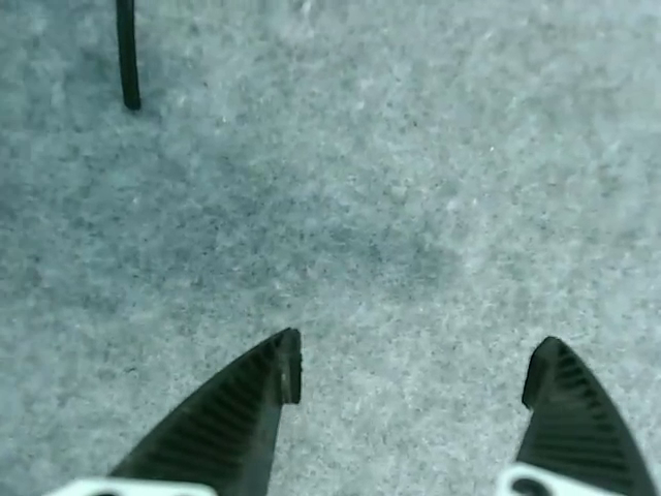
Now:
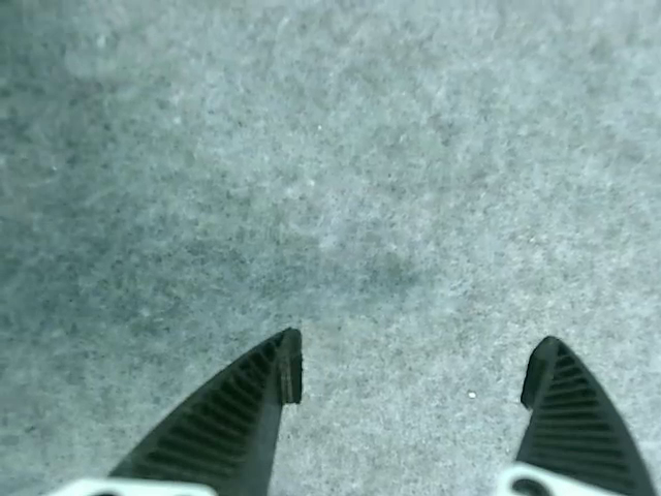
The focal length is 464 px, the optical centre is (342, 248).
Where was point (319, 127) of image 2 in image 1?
[490, 148]
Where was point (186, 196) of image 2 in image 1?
[344, 182]
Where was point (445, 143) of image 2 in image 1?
[606, 195]
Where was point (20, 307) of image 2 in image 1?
[151, 247]
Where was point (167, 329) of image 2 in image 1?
[290, 306]
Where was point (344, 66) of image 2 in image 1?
[530, 94]
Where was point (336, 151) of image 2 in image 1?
[499, 175]
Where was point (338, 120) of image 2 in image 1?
[510, 145]
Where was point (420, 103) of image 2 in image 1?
[592, 150]
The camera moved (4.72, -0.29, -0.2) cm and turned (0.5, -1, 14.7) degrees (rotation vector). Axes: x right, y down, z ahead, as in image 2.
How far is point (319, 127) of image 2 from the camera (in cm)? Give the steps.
Same point in image 1: (490, 148)
Lens distortion: small
With the camera's turn undone = (490, 148) rotated by (-0.5, 1, -14.7) degrees = (469, 116)
Shift in x = 469 - 319 = 150 px
Pixels from centre = 469 - 342 = 127 px
Depth = (focal length * move right - pixels from centre * move ahead) / shift = (464 * 4.72 - 127 * (-0.2)) / 150 = (2190.08 - (-25.4)) / 150 = 2215.48 / 150 = 14.8 cm
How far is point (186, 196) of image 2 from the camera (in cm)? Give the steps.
Same point in image 1: (344, 182)
Lens distortion: small
With the camera's turn undone = (344, 182) rotated by (-0.5, 1, -14.7) degrees = (336, 187)
Shift in x = 336 - 186 = 150 px
Pixels from centre = 336 - 342 = -6 px
Depth = (focal length * move right - pixels from centre * move ahead) / shift = (464 * 4.72 - (-6) * (-0.2)) / 150 = (2190.08 - 1.2) / 150 = 2188.88 / 150 = 14.6 cm
